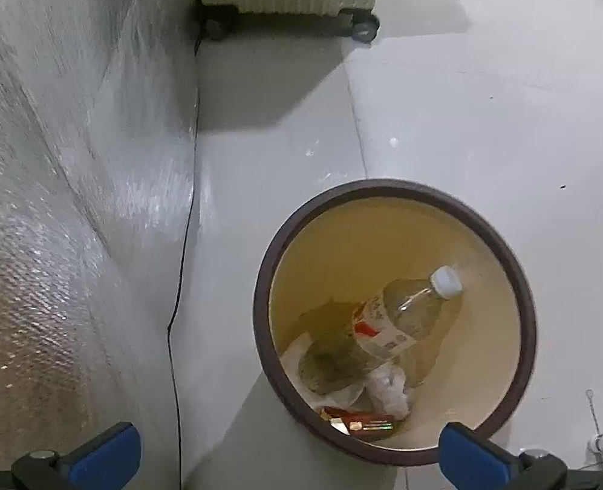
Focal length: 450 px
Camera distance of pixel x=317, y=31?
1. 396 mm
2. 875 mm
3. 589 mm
2.
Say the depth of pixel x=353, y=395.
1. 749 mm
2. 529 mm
2.
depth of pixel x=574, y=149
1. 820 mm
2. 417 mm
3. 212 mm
1.
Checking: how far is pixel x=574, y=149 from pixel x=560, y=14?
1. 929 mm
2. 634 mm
2.
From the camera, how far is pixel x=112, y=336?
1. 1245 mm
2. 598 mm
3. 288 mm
3.
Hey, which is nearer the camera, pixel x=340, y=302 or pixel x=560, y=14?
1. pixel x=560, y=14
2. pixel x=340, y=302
2.
